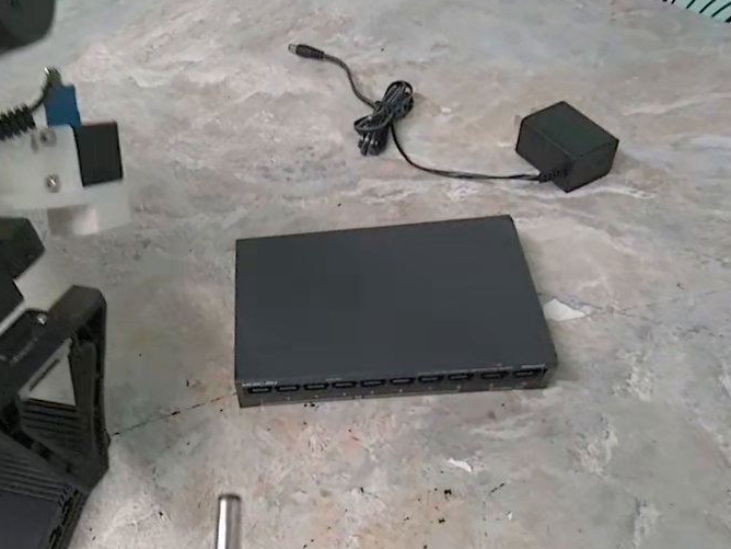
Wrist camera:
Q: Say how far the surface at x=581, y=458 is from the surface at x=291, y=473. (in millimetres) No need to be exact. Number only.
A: 137
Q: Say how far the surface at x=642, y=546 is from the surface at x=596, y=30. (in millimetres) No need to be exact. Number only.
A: 410
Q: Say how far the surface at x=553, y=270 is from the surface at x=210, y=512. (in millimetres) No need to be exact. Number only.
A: 239
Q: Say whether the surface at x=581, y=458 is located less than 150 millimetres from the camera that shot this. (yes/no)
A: No.
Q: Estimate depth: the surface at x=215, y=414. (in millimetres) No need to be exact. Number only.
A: 382
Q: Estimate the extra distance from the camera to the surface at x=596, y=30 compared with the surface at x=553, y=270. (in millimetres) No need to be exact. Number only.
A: 177
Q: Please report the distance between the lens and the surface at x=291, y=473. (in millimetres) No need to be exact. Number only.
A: 360
